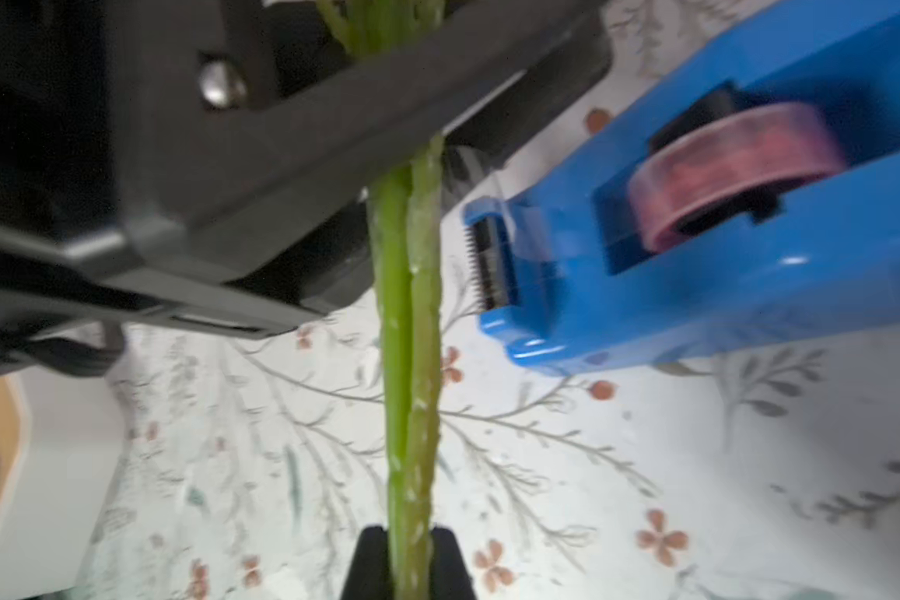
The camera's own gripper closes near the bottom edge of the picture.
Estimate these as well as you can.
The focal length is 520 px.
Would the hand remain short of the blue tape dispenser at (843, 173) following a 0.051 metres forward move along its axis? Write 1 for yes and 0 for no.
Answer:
0
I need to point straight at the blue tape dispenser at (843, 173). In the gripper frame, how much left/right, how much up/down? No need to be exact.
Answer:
Right by 0.08 metres and up by 0.06 metres.
